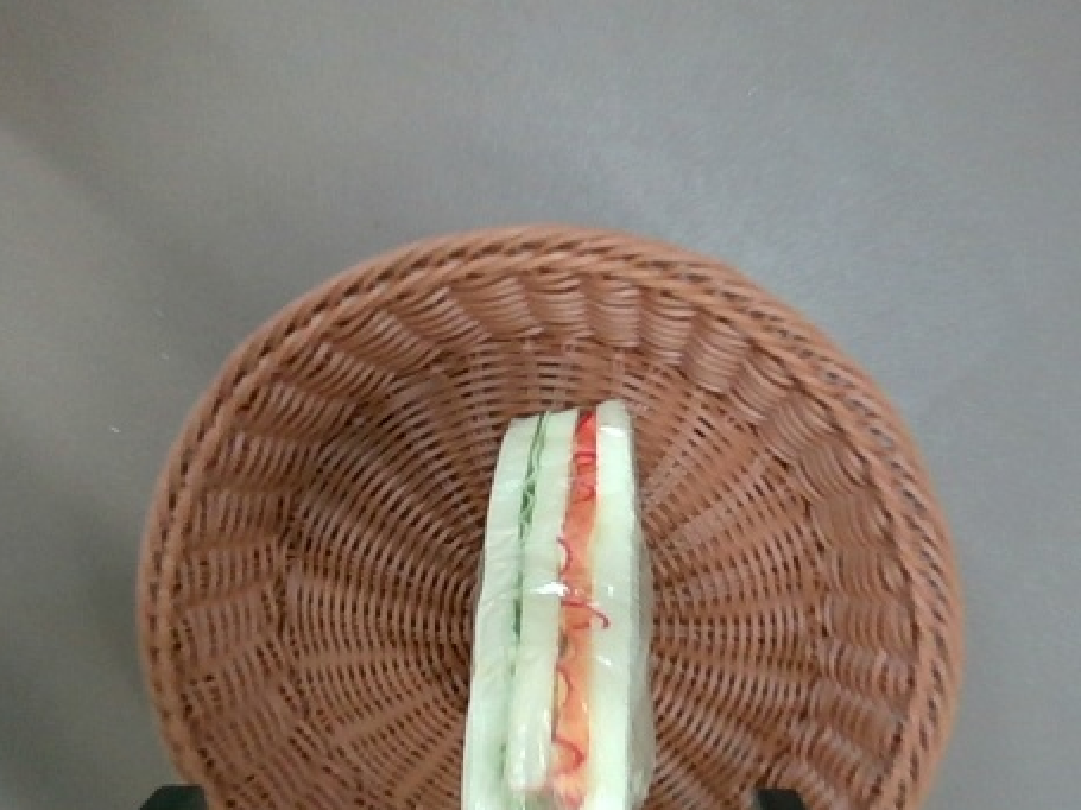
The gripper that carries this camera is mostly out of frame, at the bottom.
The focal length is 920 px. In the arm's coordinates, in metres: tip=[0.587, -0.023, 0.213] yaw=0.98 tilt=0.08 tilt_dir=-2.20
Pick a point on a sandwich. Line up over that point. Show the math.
Sandwich: at (554, 640)
Going straight down, the gripper lands at: (546, 611)
Gap right in the image ≈ 0.003 m
Gap up in the image ≈ -0.008 m
Image right, in the arm's axes = (cos(yaw), sin(yaw)) = (cos(0.98), sin(0.98)) = (0.557, 0.830)
Image up, in the arm's axes = (-sin(yaw), cos(yaw)) = (-0.830, 0.557)
Move = gap right · image right + gap up · image up = 0.003 · (0.557, 0.830) + (-0.008) · (-0.830, 0.557) = (0.008, -0.002) m
New position = tip + move = (0.587, -0.023) + (0.008, -0.002) = (0.595, -0.025) m
Length of the move = √(0.008² + (-0.002)²) = 0.008 m
Lined up before moving (within 0.02 m)? 0.008 < 0.02, so yes
